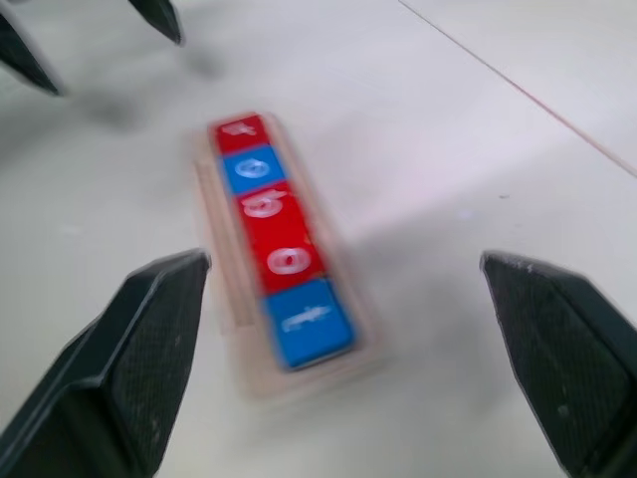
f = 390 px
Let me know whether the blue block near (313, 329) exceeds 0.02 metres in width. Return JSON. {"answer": true}
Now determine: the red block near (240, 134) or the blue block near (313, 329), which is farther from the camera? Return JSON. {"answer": "red block"}
